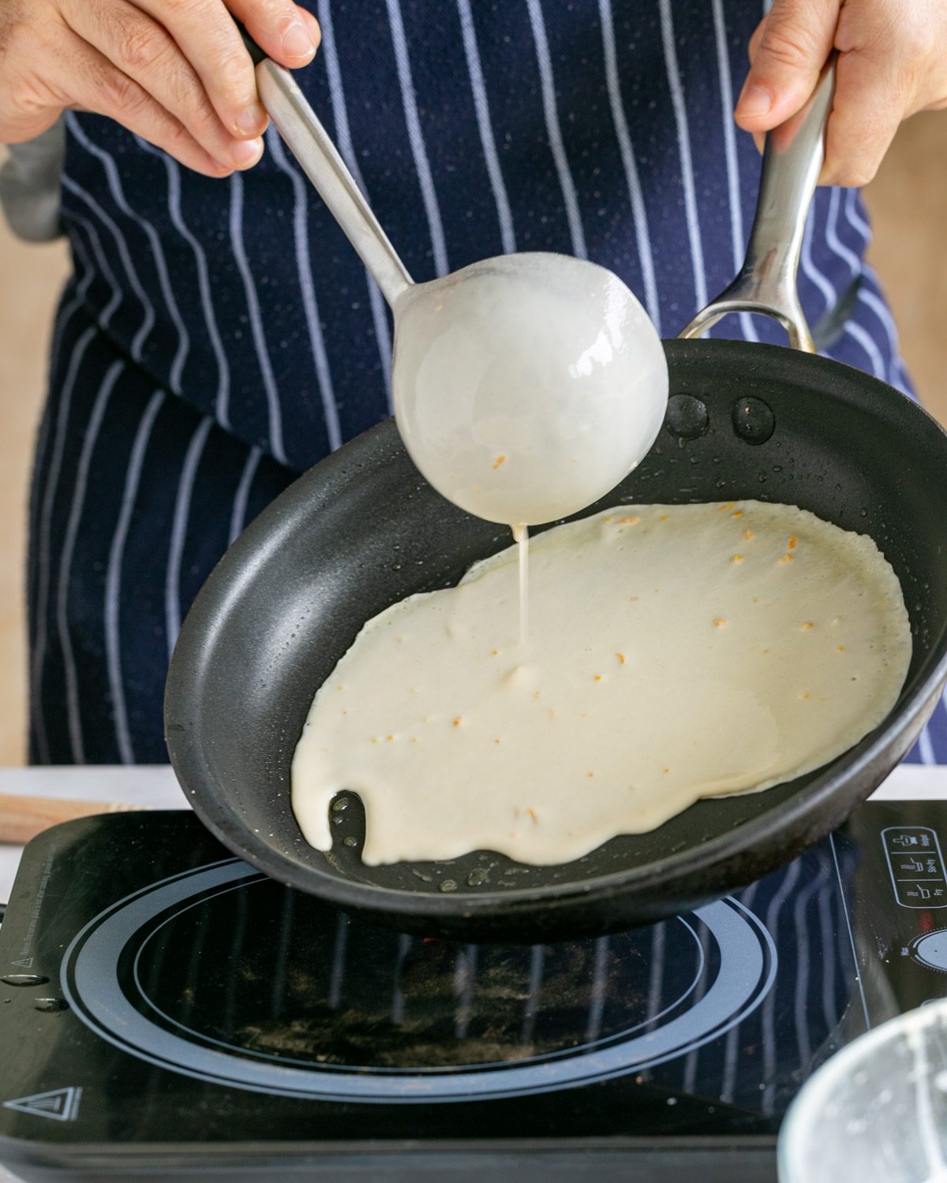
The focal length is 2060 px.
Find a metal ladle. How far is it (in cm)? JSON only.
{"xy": [497, 356], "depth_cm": 63.1}
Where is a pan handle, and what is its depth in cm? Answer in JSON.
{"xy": [780, 224], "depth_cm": 71.3}
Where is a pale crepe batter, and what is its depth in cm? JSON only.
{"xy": [605, 681], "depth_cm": 69.0}
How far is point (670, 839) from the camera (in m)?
0.638
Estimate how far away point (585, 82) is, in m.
0.808
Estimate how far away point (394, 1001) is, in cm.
62.4
